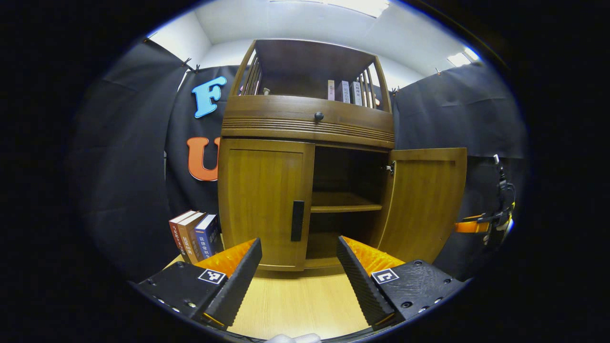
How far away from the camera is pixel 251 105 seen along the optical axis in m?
0.41

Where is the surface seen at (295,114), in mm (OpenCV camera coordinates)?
(-21, -201, 426)

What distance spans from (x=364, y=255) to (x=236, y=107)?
0.50 metres

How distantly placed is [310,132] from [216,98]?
815 mm

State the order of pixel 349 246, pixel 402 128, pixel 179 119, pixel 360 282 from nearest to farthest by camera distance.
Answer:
pixel 360 282
pixel 349 246
pixel 179 119
pixel 402 128

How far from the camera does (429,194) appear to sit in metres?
0.29

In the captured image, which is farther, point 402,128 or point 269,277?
point 402,128

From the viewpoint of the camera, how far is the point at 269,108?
1.364 ft

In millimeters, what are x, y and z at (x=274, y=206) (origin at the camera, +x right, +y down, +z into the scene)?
(-84, 113, 446)

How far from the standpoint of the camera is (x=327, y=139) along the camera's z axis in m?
0.44

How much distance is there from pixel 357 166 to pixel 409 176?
0.37m

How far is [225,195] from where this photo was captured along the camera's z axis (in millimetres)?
421

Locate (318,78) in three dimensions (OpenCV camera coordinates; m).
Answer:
(0.096, -0.647, 0.750)

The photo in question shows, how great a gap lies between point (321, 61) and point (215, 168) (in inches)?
36.31

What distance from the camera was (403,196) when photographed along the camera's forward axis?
399mm

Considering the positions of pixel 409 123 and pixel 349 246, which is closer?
pixel 349 246

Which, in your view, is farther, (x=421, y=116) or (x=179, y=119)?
(x=421, y=116)

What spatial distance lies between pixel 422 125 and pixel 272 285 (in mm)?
1487

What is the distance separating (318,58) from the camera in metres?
0.56

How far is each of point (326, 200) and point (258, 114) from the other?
0.42 m

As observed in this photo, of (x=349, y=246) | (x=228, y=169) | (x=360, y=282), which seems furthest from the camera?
(x=228, y=169)

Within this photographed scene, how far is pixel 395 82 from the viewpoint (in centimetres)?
105.7

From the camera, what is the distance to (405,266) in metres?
0.07
